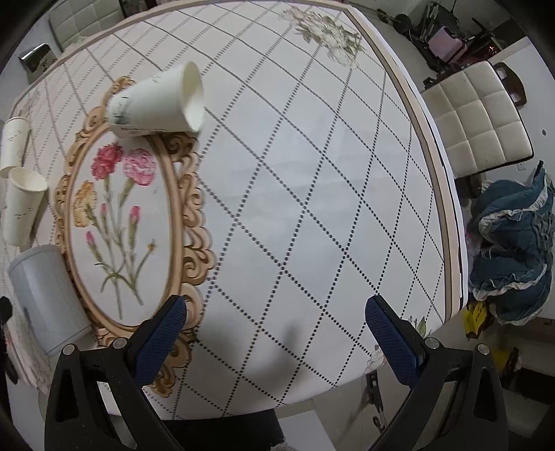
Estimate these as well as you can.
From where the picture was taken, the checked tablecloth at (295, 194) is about 8.0 inches away.
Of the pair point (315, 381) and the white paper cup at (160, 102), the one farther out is point (315, 381).
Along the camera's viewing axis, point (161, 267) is 7.1 inches out.
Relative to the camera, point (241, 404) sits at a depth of 7.3 inches.
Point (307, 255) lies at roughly 8.0 inches from the camera.
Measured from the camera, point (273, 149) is 7.9 inches away.
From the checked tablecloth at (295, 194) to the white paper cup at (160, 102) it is 5.9 inches.
